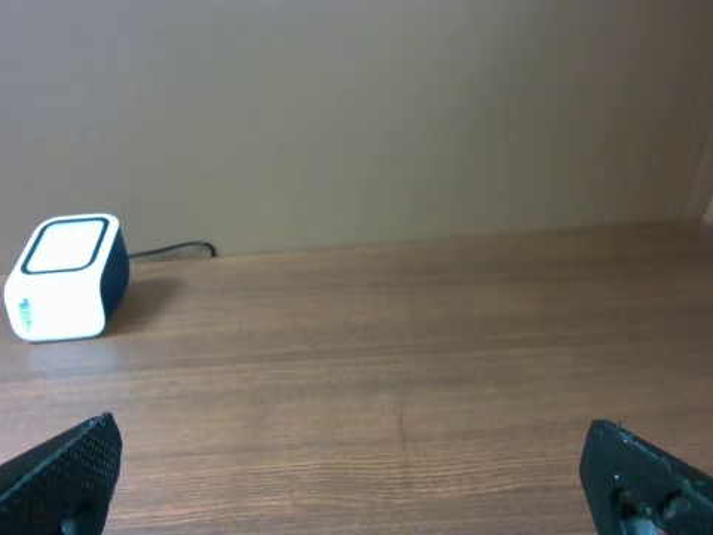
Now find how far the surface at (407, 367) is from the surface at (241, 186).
I get 12.7 in.
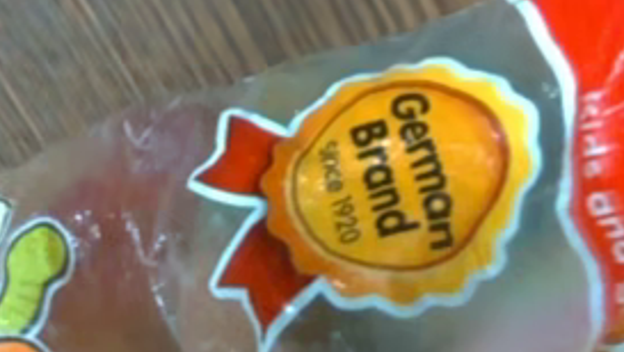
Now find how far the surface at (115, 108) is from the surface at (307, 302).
I get 1.9 in.
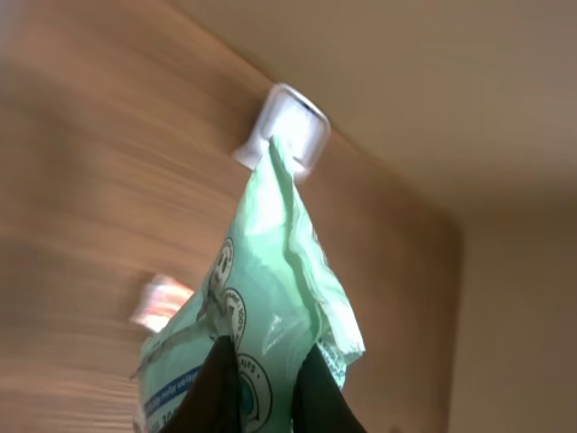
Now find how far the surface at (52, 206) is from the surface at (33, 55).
I get 6.7 in.
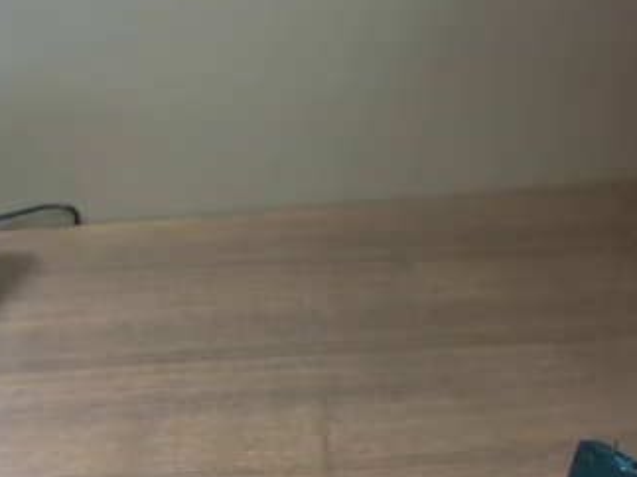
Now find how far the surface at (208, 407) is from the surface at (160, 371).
I get 1.9 in.
